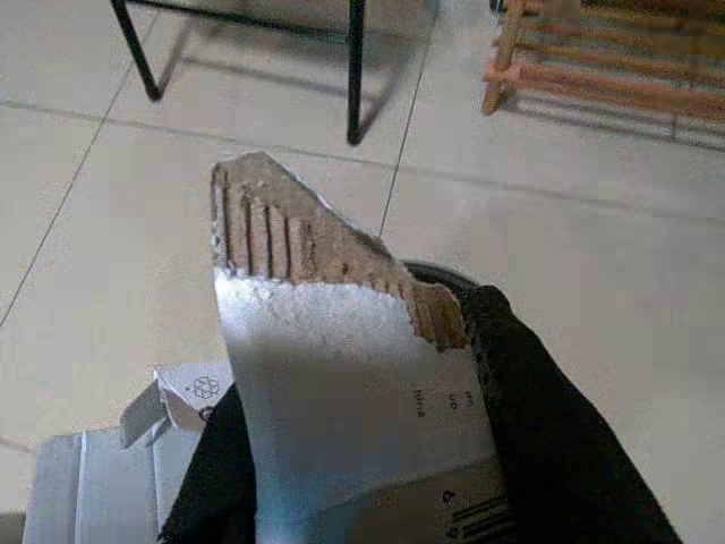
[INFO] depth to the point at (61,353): 27.4 inches
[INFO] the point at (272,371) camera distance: 2.4 inches
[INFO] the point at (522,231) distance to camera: 26.8 inches
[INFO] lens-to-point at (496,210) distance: 27.3 inches
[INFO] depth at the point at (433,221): 27.5 inches
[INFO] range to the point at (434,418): 2.5 inches
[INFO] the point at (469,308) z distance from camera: 3.0 inches
